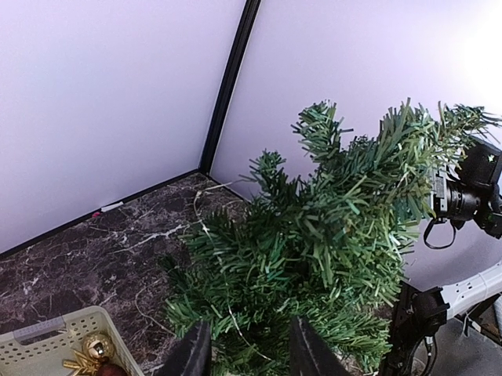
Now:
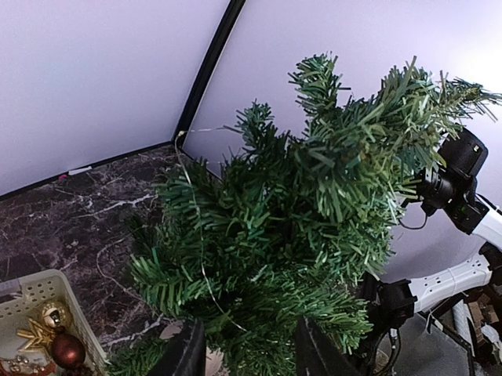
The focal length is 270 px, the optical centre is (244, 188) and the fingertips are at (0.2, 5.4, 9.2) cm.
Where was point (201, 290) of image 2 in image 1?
[231, 324]
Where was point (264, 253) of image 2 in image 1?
[286, 288]
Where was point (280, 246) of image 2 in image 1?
[299, 282]
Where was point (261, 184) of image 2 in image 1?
[275, 234]
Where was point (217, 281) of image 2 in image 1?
[245, 315]
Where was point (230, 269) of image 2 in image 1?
[256, 304]
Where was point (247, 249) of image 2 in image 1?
[269, 288]
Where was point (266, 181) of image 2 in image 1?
[279, 230]
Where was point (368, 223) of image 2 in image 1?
[375, 260]
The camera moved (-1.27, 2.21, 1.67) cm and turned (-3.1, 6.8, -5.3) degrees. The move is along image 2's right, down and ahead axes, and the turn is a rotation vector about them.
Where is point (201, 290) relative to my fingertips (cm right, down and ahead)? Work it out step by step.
Same point in image 1: (231, 324)
Lens distortion: too large to triangulate
Estimated depth ≈ 17.7 cm
Right of the camera ≈ -3.0 cm
Down from the camera ≈ 7.1 cm
Offset = (right, down, depth) − fingertips = (-3.0, 7.1, 17.7) − (0.2, 5.4, 9.2) = (-3.2, 1.7, 8.5) cm
Would closing now pinch that exact spot? no
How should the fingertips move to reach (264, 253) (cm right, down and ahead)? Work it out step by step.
Same point in image 1: (286, 288)
Lens distortion: too large to triangulate
Estimated depth ≈ 18.6 cm
Right of the camera = (x − centre x) × depth / focal length = (264 − 244) × 18.6 / 270 = 1.4 cm
Down from the camera = (y − centre y) × depth / focal length = (253 − 188) × 18.6 / 270 = 4.5 cm
Offset = (right, down, depth) − fingertips = (1.4, 4.5, 18.6) − (0.2, 5.4, 9.2) = (1.2, -0.9, 9.4) cm
Would closing now pinch that exact spot? no
